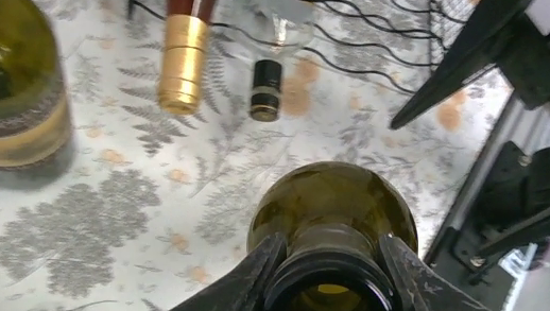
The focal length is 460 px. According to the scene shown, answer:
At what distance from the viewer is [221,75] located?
1.624 ft

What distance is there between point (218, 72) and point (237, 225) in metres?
0.16

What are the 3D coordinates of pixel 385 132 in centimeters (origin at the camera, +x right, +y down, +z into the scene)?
(13.4, -2.8, 54.3)

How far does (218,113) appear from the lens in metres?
0.48

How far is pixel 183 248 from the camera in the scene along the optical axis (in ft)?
1.42

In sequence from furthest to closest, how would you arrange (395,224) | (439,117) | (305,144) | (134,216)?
(439,117) → (305,144) → (134,216) → (395,224)

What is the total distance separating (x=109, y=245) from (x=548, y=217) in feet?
1.14

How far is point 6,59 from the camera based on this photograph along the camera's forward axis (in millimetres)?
243

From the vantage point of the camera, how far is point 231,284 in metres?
0.10

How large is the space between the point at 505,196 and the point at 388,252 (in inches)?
18.60

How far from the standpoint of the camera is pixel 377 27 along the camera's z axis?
0.58 m

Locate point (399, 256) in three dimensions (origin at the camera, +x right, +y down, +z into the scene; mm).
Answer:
(33, 26, 115)

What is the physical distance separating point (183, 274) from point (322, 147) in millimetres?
199

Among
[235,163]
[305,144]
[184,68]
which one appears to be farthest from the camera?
[305,144]

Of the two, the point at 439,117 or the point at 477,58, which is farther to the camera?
the point at 439,117

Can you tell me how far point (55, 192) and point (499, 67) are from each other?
14.28 inches

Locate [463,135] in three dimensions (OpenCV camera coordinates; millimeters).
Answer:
(251, -28, 584)

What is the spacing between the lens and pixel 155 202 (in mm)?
437

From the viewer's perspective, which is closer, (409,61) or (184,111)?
(184,111)

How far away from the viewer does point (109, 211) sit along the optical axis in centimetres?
42.3

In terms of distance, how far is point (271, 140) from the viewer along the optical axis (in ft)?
1.61

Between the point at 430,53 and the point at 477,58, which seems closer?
the point at 477,58

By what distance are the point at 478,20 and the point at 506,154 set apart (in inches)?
16.97
